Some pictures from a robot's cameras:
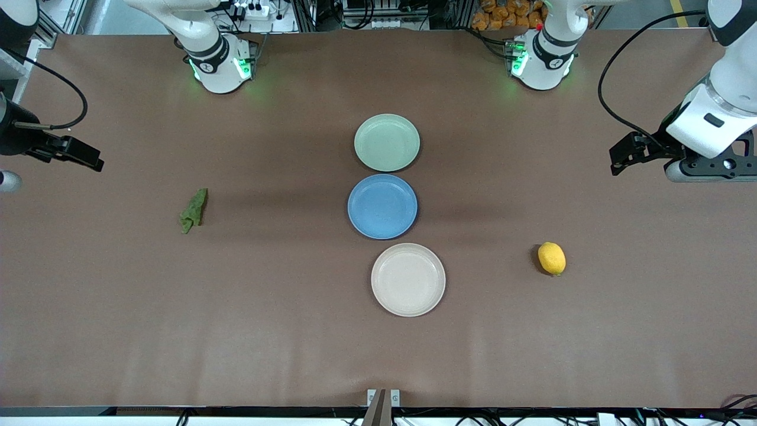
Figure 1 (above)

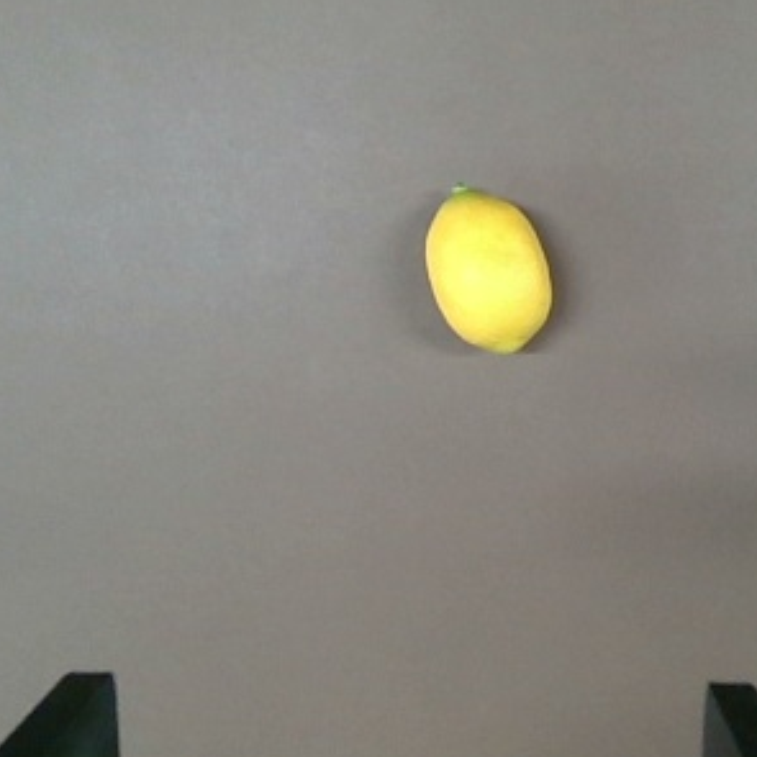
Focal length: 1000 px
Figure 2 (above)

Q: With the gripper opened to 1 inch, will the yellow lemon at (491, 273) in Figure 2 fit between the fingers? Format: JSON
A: {"result": false}
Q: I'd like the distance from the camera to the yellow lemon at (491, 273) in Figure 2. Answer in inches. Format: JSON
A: {"result_in": 20.0}
